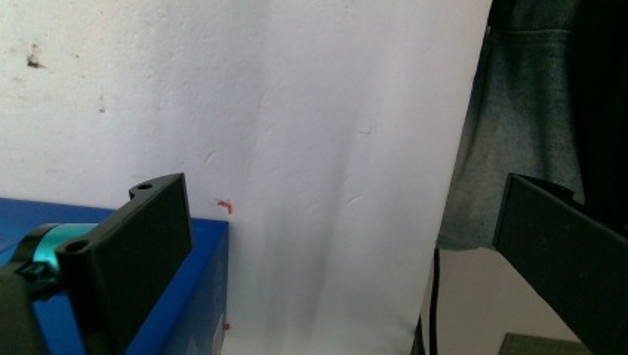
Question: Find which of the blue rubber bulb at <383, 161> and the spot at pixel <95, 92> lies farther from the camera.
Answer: I'd need a view that shows the blue rubber bulb, and this one doesn't.

